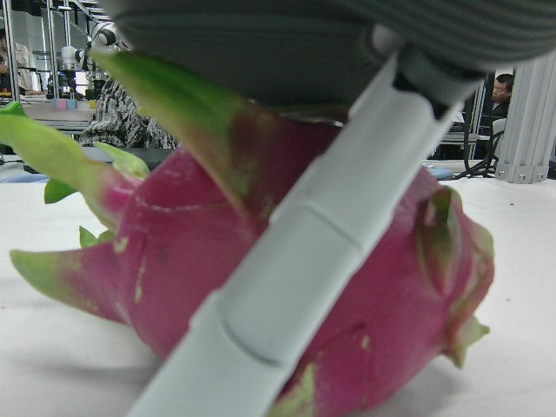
Q1. So which is further, pixel 535,63 or pixel 174,234?
Options: pixel 174,234 | pixel 535,63
A1. pixel 535,63

Q2. How far away from the viewer does pixel 324,207 sit?
Options: 6.6 cm | 15.5 cm | 10.1 cm | 4.3 cm
A2. 6.6 cm

Q3. Of pixel 202,82 and pixel 9,192, which has the smaller depth?
Options: pixel 9,192 | pixel 202,82
A3. pixel 202,82

Q4. Please tell me the depth of pixel 16,349 as seen from the camera.
Options: 1.8 cm | 7.9 cm | 3.8 cm | 16.3 cm
A4. 16.3 cm

Q5. Tell me the distance from the camera to pixel 97,396.
Options: 29.8 cm | 20.5 cm | 9.7 cm | 14.1 cm
A5. 14.1 cm

Q6. How far is it from pixel 16,349 over to pixel 9,192?
Options: 19.1 cm | 8.7 cm | 12.9 cm | 28.3 cm
A6. 28.3 cm

